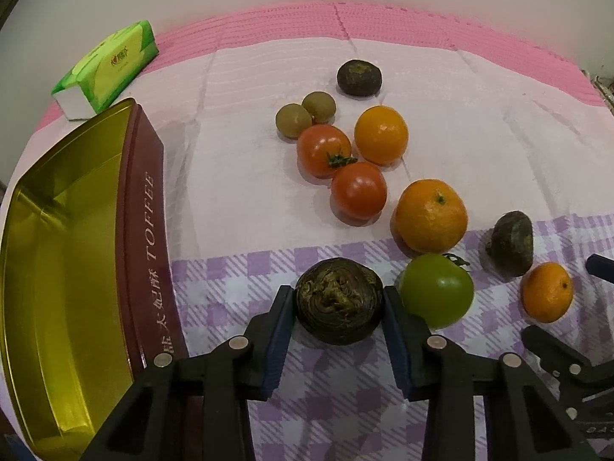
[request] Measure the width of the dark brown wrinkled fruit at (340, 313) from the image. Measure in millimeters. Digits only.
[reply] 37
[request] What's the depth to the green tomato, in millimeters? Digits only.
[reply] 106
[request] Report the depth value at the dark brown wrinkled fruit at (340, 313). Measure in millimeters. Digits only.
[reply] 101
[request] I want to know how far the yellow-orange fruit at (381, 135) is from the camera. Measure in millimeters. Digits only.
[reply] 147
